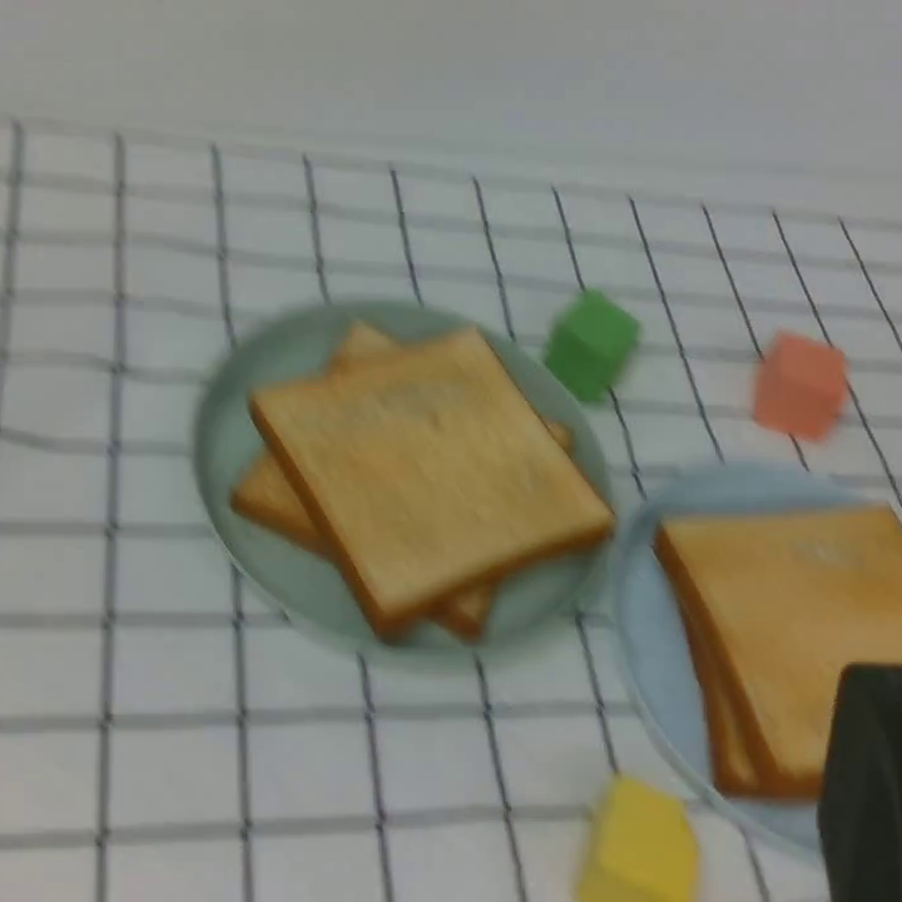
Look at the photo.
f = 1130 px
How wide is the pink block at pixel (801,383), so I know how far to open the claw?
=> A gripper closing on the pink block at pixel (801,383) needs an opening of about 2 in.
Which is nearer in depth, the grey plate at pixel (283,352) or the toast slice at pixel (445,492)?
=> In this photo, of the grey plate at pixel (283,352) and the toast slice at pixel (445,492), the one closer to the camera is the toast slice.
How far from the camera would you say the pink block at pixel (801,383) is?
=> The camera's distance to the pink block at pixel (801,383) comes out to 23 in.
